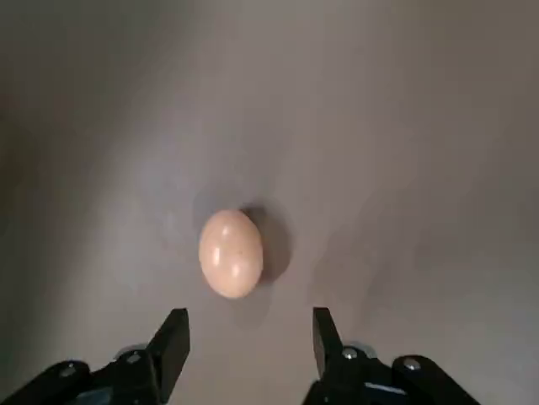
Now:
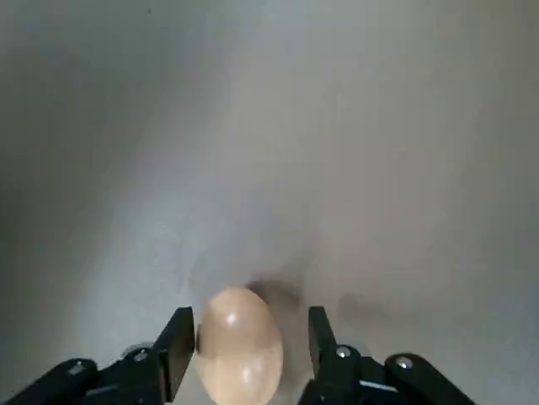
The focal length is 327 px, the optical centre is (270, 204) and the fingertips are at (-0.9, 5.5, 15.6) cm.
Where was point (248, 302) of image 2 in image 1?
[238, 221]
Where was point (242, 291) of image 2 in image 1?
[233, 213]
